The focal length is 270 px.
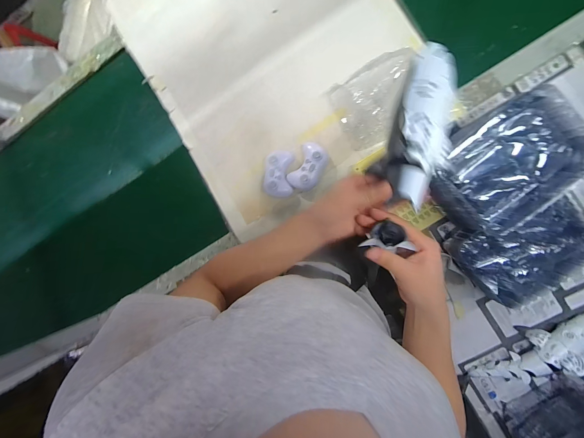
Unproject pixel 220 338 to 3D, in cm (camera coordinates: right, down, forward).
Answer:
(-5.6, 9.2, 20.7)

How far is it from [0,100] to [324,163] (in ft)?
3.458

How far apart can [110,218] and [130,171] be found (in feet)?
0.467

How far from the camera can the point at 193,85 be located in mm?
690

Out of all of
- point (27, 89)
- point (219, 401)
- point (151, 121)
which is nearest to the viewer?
point (219, 401)

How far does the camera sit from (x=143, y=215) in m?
0.722

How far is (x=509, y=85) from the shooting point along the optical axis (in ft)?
1.911

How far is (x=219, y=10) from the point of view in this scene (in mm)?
669

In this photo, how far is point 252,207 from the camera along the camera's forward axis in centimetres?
68.5

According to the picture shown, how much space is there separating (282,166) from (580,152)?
0.533m

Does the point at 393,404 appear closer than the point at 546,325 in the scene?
Yes

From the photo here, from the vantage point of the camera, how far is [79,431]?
0.485 ft

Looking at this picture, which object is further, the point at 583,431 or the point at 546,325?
the point at 546,325

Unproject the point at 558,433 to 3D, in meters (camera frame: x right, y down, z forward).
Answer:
(0.488, 0.392, 0.490)

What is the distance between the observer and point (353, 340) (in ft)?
0.810

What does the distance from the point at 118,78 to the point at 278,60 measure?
0.441m

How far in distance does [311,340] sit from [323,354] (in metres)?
0.013

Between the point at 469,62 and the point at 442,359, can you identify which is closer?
the point at 442,359

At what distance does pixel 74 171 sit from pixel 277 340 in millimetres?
898

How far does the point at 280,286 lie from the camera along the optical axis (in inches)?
10.98

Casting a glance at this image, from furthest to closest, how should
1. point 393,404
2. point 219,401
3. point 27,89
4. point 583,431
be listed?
1. point 27,89
2. point 583,431
3. point 393,404
4. point 219,401

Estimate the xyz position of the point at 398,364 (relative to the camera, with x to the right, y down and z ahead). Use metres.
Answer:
(0.100, 0.138, 0.254)

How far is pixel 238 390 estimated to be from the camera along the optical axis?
180mm
